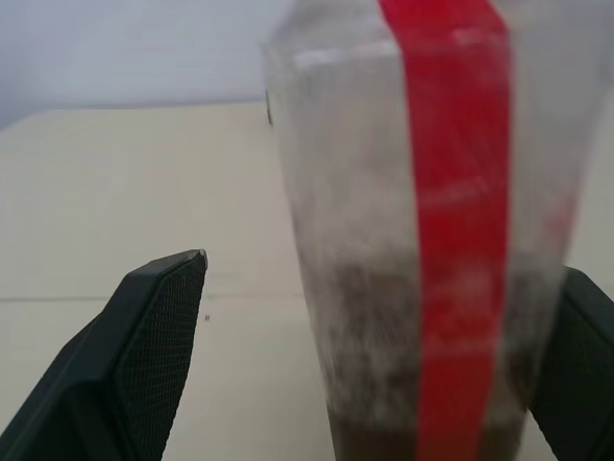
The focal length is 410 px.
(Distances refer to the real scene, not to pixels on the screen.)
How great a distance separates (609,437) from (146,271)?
0.082 metres

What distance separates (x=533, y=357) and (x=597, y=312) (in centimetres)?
1.3

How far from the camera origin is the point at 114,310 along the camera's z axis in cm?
6.7

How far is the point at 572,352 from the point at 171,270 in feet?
0.241

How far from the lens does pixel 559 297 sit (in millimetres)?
72

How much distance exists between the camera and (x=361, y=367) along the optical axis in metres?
0.075

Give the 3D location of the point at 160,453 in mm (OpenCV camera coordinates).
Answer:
(-25, 38, 70)

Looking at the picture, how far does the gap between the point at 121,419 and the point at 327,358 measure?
37 mm

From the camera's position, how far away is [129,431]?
0.062 m

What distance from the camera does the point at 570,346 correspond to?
6.9 cm

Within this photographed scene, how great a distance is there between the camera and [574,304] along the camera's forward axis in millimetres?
70

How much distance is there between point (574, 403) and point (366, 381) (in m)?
0.035

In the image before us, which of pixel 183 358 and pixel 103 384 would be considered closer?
pixel 103 384

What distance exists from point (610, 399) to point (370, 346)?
3.7 cm

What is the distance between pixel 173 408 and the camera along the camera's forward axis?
0.242 feet

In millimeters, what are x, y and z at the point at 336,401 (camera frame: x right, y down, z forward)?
(6, 37, 88)

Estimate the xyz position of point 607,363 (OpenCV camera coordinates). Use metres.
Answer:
(0.047, 0.021, 0.063)

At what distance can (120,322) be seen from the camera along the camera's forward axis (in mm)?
65

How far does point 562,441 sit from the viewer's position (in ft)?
0.229
